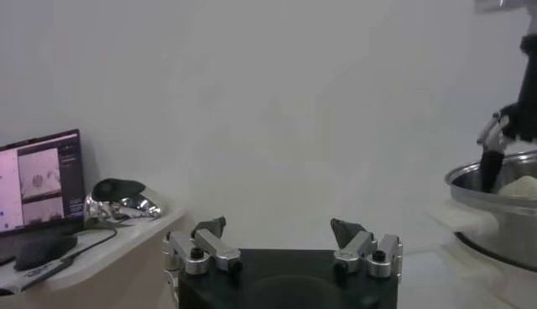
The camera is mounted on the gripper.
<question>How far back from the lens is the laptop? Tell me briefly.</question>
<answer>Measured from the camera, the laptop is 80.0 cm away.</answer>
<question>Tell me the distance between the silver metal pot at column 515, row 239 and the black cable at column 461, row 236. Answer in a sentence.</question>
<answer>As the crow flies, the silver metal pot at column 515, row 239 to the black cable at column 461, row 236 is 8.0 cm.</answer>
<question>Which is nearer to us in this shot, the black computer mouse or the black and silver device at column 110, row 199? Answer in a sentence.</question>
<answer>In this photo, of the black computer mouse and the black and silver device at column 110, row 199, the one closer to the camera is the black computer mouse.</answer>
